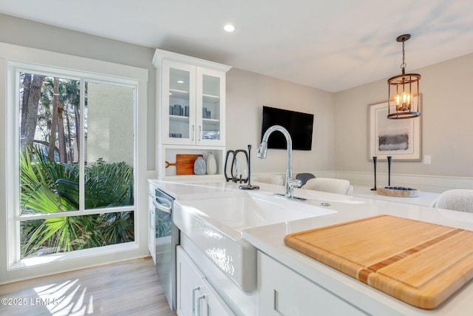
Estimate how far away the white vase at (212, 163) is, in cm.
279.3
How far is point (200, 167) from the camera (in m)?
2.746
